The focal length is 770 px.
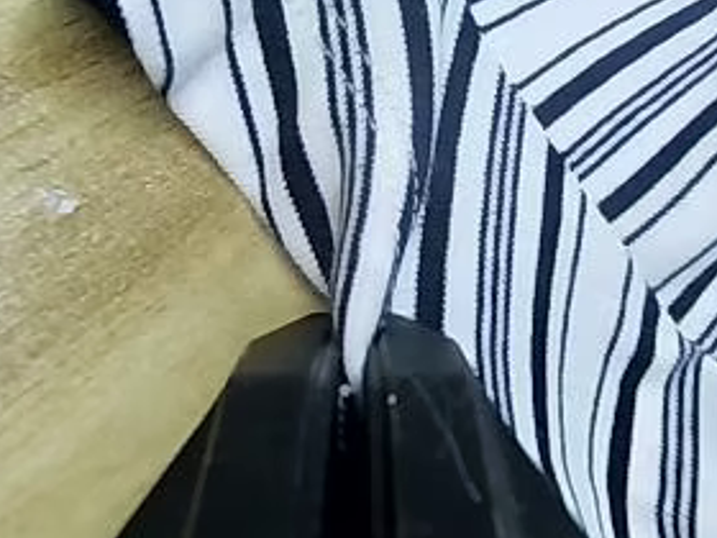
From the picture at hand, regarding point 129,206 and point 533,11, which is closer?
point 129,206

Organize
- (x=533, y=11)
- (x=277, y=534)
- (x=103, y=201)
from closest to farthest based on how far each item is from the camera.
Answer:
(x=277, y=534) < (x=103, y=201) < (x=533, y=11)

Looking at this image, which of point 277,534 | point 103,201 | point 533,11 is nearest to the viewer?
point 277,534

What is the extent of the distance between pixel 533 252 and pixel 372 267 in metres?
0.03

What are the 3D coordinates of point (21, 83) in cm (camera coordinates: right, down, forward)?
(-4.0, -2.2, 9.5)

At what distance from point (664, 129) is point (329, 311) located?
0.08m

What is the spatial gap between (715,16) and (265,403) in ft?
0.44

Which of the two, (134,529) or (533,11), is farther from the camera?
(533,11)

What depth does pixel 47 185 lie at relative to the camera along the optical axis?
93 mm

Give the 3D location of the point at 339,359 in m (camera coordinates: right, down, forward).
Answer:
(-0.002, 0.010, 0.088)

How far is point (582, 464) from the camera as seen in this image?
0.11 meters

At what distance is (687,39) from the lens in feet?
0.51

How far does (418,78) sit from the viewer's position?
0.335ft

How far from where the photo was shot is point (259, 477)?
0.07 metres

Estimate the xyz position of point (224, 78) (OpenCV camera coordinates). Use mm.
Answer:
(-16, -22, 92)

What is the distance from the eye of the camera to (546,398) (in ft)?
0.35

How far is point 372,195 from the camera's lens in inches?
3.76

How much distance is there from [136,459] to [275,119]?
4.3cm

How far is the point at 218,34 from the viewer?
0.09 m

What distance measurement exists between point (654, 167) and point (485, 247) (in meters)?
0.05

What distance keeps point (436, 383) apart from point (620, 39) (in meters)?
0.09

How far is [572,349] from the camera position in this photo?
0.11m
